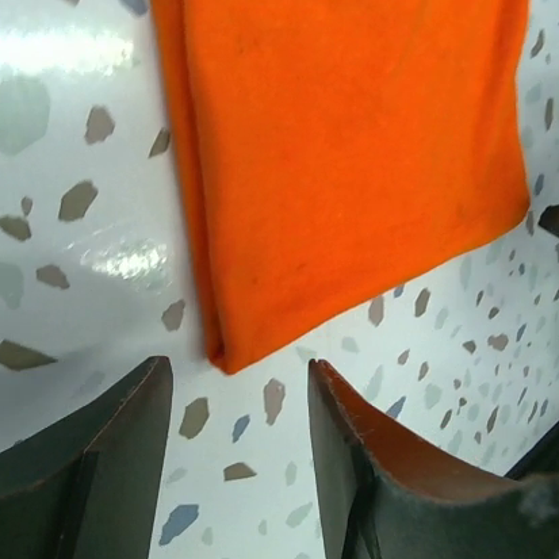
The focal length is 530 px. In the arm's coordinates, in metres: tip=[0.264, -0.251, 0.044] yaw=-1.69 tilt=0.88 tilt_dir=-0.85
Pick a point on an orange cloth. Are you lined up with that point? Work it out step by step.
Orange cloth: at (341, 80)
Where the gripper would land if lowered straight down: (163, 329)
Gap right in the picture: about 0.072 m
Gap up in the picture: about 0.085 m
Picture right, in the arm's axes = (cos(yaw), sin(yaw)) = (cos(-1.69), sin(-1.69)) = (-0.119, -0.993)
Picture up, in the arm's axes = (-sin(yaw), cos(yaw)) = (0.993, -0.119)
Move = gap right * picture right + gap up * picture up = 0.072 * (-0.119, -0.993) + 0.085 * (0.993, -0.119) = (0.076, -0.082) m
New position = tip + move = (0.264, -0.251) + (0.076, -0.082) = (0.340, -0.333) m
Length of the move = sqrt(0.076^2 + (-0.082)^2) = 0.112 m
Lined up (within 0.02 m)? 0.112 >= 0.02, so no
